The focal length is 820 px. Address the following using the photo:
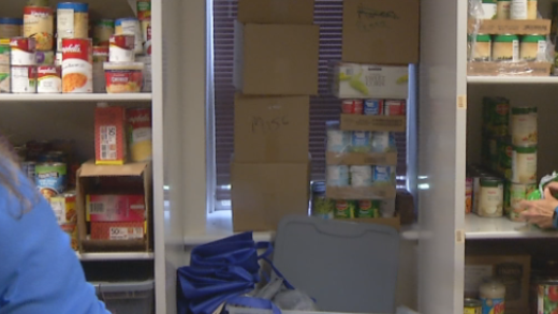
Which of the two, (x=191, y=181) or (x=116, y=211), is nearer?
(x=116, y=211)

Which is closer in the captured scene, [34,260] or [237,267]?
[34,260]

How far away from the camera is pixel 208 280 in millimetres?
2851

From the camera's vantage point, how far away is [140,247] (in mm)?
2685

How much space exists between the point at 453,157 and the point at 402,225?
695 mm

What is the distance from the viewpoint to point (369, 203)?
9.75 ft

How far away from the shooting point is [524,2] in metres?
2.47

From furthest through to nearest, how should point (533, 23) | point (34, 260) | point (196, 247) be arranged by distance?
point (196, 247), point (533, 23), point (34, 260)

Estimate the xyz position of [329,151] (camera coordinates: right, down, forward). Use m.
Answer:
(0.18, -0.02, 2.91)

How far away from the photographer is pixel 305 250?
2.96 meters

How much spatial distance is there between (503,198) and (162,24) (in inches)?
49.2

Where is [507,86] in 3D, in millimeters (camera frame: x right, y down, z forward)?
(850, -264, 2982)

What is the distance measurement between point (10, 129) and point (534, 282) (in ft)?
6.43

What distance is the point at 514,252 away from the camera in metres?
2.92

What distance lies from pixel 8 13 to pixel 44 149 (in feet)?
1.76

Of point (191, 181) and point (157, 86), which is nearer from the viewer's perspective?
point (157, 86)

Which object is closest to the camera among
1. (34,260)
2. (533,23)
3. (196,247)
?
(34,260)

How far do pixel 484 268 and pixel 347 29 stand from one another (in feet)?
3.14

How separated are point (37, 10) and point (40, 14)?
0.02 metres

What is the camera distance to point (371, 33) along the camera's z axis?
112 inches

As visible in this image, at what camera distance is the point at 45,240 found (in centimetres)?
114

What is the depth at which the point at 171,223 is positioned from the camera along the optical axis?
2.80 m

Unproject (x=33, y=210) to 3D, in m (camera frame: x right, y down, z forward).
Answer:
(-0.32, 0.07, 1.14)
